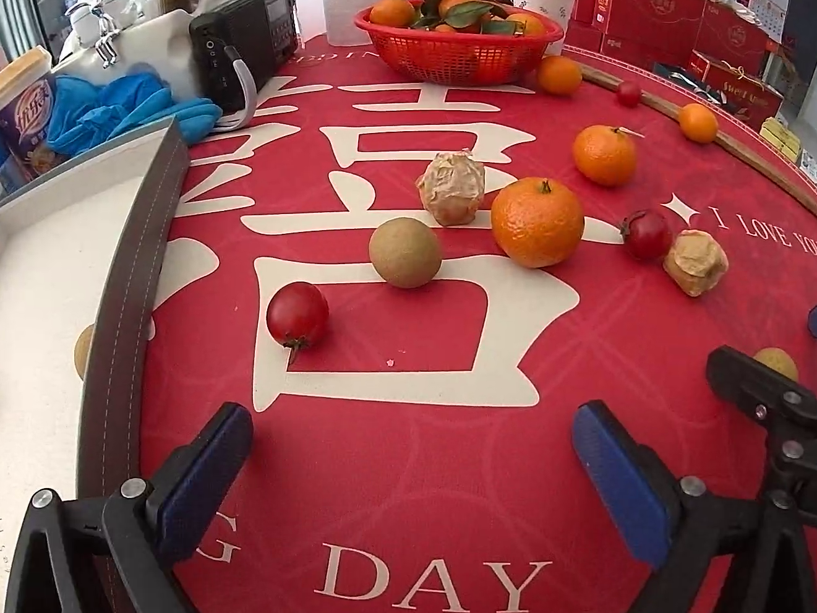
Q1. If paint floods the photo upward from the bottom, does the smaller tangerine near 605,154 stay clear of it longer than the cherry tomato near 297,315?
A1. Yes

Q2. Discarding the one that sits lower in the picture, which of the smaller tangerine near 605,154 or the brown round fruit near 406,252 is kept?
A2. The smaller tangerine

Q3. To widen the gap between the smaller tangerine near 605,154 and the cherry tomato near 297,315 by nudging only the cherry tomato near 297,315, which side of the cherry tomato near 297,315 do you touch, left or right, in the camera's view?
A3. Right

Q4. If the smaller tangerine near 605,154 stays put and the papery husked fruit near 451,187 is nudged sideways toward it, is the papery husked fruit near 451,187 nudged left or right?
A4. Right

